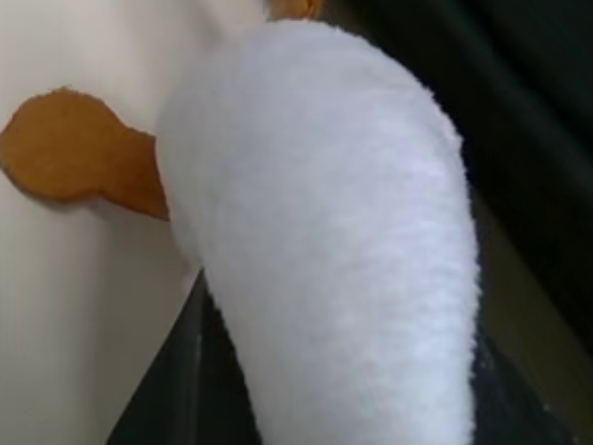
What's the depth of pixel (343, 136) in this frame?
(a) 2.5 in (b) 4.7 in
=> a
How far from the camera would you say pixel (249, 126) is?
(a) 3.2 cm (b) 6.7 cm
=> b
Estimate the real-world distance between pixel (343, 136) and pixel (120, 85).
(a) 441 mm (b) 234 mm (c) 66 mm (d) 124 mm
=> c
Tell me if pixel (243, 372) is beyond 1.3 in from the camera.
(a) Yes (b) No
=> a
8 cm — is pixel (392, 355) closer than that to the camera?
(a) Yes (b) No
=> a
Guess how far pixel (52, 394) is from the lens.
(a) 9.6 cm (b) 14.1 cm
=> a
